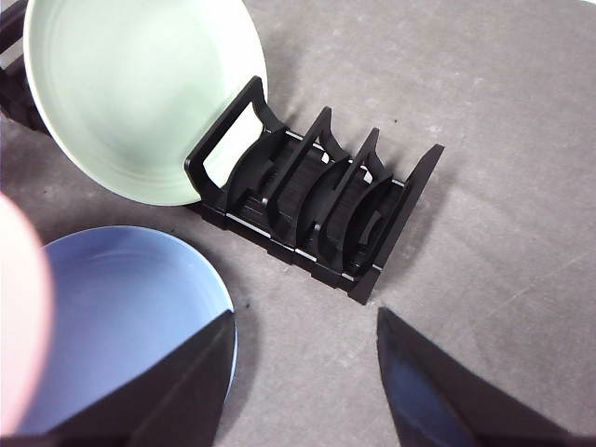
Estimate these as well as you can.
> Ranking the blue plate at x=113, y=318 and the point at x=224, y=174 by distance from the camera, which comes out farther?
The point at x=224, y=174 is the more distant one.
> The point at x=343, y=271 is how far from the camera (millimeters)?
Roughly 332 millimeters from the viewpoint.
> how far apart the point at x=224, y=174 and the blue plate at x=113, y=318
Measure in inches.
6 inches
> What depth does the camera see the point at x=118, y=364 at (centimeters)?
Somewhere near 31 centimeters.
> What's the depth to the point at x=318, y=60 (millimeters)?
Somewhere near 466 millimeters.
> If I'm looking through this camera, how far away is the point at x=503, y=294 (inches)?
Depth: 14 inches.
